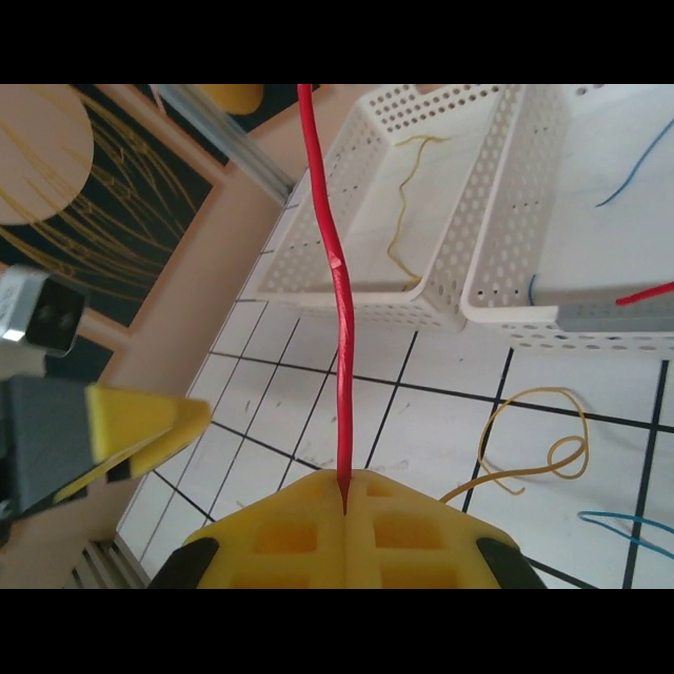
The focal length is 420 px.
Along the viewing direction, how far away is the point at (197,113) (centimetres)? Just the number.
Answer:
73.3
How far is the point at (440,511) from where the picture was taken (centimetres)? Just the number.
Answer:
7.1
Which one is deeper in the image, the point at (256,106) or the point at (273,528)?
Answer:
point at (256,106)
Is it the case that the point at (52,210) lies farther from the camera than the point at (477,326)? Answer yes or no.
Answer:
Yes
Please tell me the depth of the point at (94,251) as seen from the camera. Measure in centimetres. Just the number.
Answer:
64.6
